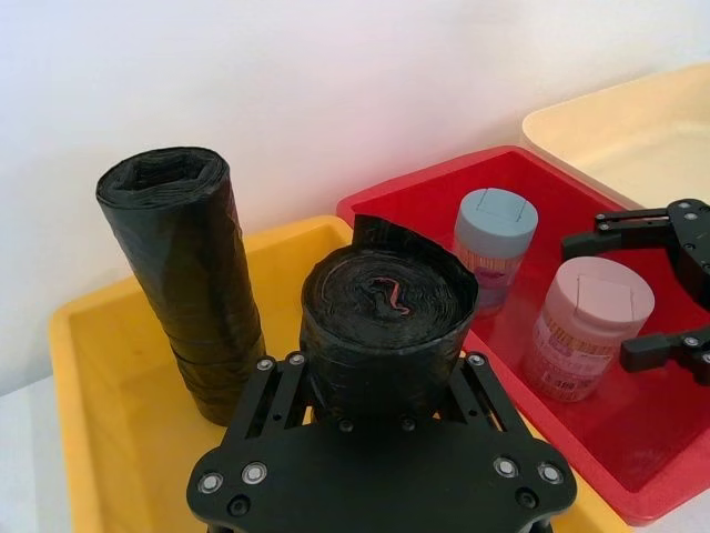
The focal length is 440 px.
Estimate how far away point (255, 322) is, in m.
0.222
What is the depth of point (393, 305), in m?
0.123
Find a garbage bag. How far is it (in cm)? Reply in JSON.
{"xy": [384, 305], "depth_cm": 12.2}
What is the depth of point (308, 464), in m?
0.110
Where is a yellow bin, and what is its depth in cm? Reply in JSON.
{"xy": [88, 376], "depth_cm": 22.6}
